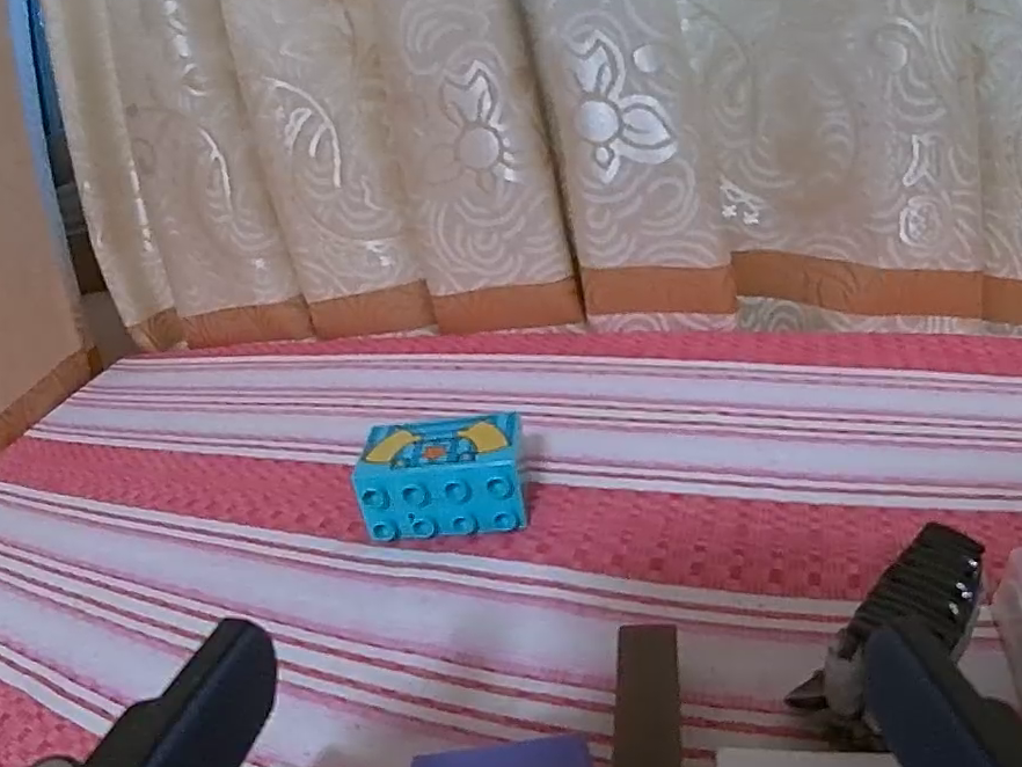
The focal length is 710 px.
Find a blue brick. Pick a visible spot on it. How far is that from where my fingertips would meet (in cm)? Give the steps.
Where the fingertips would meet: pixel (567, 607), depth ≈ 13.1 cm
Blue brick: pixel (424, 480), depth ≈ 26.1 cm
Forward = object depth - fingertip depth = 26.1 - 13.1 = 13.0 cm
Right of the fingertips ≈ -5.3 cm
Down from the fingertips ≈ -1.3 cm
Distance = sqrt(forward^2 + right^2 + down^2) = sqrt(13.0^2 + (-5.3)^2 + (-1.3)^2) = 14.1 cm
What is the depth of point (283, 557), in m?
0.270
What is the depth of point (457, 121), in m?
0.370
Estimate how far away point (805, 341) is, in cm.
39.0
